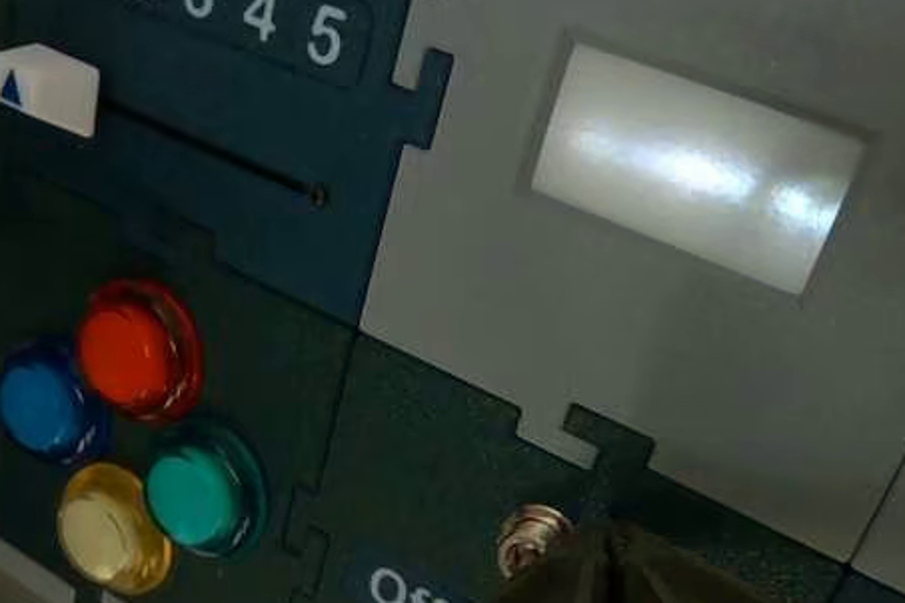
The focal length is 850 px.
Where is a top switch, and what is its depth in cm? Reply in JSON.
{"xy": [42, 80], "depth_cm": 16.3}
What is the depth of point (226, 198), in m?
0.168
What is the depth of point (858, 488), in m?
0.135
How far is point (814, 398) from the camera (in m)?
0.134
